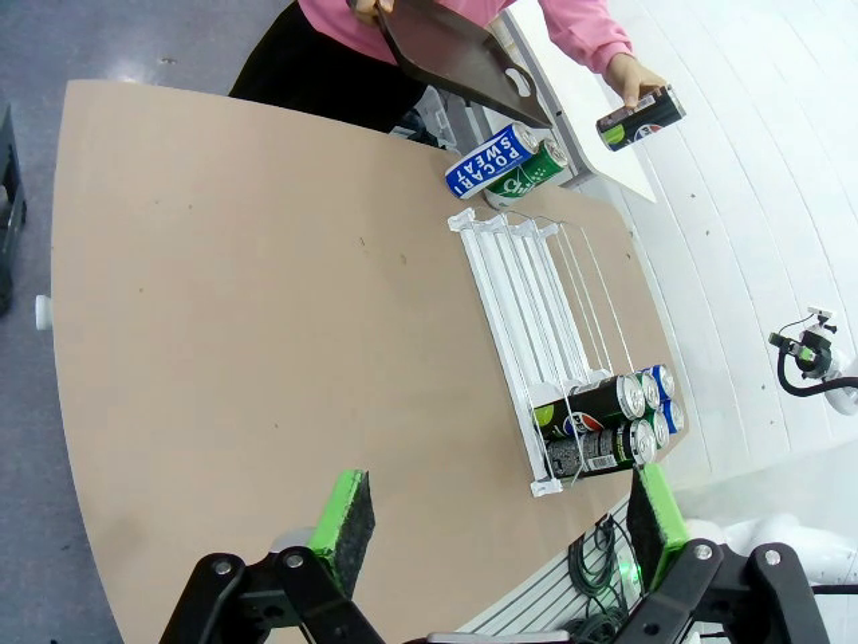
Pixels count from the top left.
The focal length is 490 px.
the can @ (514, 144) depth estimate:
59 cm
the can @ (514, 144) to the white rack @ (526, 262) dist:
20 cm
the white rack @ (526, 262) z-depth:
72 cm
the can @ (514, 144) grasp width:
5 cm
